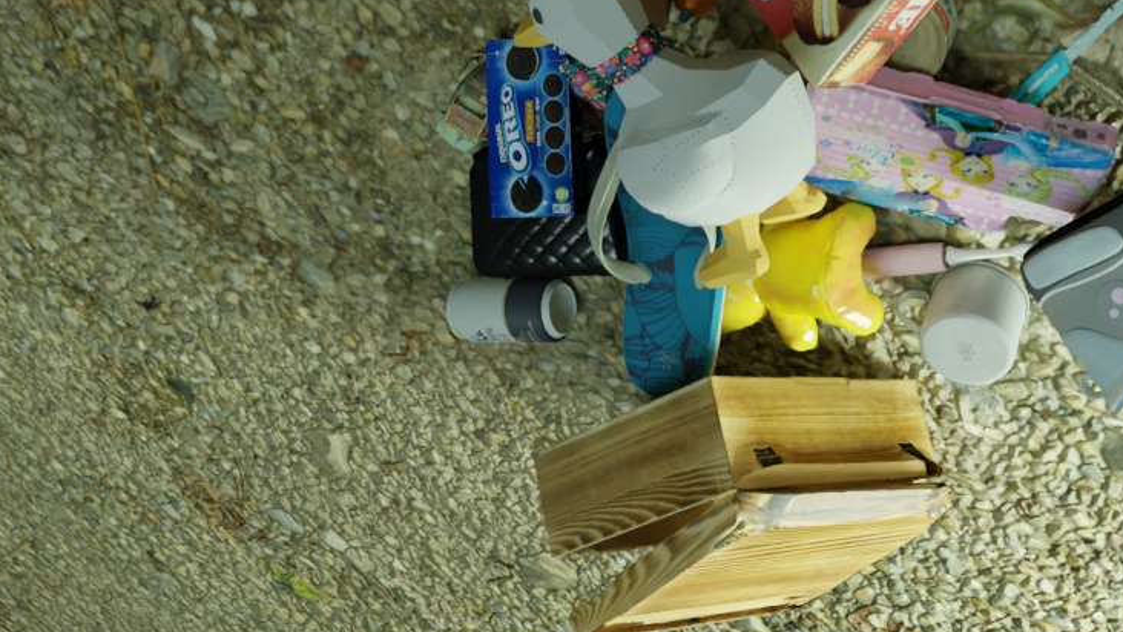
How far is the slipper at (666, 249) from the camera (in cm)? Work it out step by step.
Edge pixels: (617, 93), (644, 392)
Real span across the line of sight ~ 24.2 cm
Apparent span = sqrt((644 - 617)**2 + (392 - 93)**2) = 300 px
Focal length ~ 1410 px
Depth = focal length * real span / apparent span = 1410 * 24.2 / 300 = 113.7 cm
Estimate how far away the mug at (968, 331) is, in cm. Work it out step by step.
Edge pixels: (977, 261), (977, 386)
Real span across the line of sight ~ 10.5 cm
Apparent span = 386 - 261 = 125 px
Depth = focal length * real span / apparent span = 1410 * 10.5 / 125 = 118.4 cm
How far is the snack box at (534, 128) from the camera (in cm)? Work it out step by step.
Edge pixels: (526, 46), (532, 218)
Real span across the line of sight ~ 14.3 cm
Apparent span = sqrt((532 - 526)**2 + (218 - 46)**2) = 172 px
Depth = focal length * real span / apparent span = 1410 * 14.3 / 172 = 117.2 cm
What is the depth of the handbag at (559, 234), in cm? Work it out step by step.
Edge pixels: (470, 212), (621, 213)
Real span across the line of sight ~ 13.3 cm
Apparent span = sqrt((621 - 470)**2 + (213 - 212)**2) = 151 px
Depth = focal length * real span / apparent span = 1410 * 13.3 / 151 = 124.2 cm
